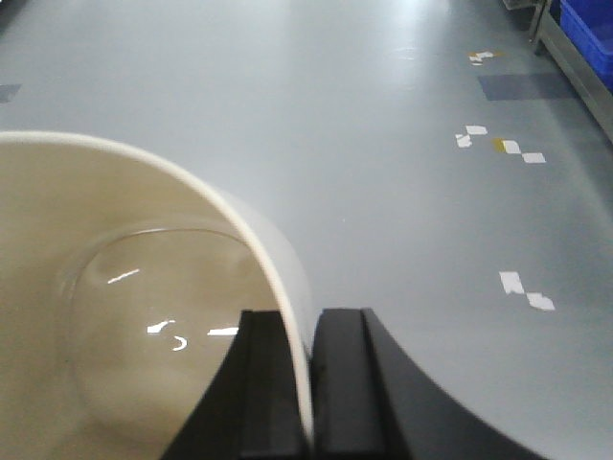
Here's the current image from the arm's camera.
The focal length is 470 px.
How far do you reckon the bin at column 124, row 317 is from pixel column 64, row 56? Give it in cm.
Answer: 247.4
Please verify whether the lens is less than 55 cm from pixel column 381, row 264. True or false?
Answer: False
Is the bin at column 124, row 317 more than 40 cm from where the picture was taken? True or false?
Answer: False
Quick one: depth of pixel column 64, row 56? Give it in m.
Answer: 2.281
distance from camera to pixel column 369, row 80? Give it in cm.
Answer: 193.7
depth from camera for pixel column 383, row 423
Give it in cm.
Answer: 8.2
